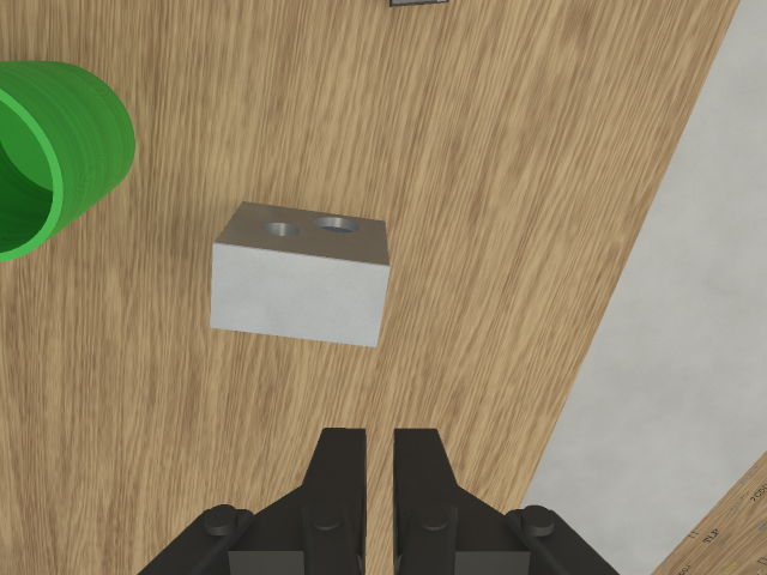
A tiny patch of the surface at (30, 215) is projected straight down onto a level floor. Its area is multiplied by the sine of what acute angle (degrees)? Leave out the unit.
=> 2
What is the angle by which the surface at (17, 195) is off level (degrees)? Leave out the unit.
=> 87
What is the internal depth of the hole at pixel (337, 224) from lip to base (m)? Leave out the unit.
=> 0.005
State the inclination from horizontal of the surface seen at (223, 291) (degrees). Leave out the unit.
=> 0
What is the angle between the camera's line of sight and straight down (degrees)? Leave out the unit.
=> 25
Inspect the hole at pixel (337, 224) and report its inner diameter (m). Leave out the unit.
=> 0.022
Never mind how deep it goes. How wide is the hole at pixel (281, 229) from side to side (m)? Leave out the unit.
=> 0.017
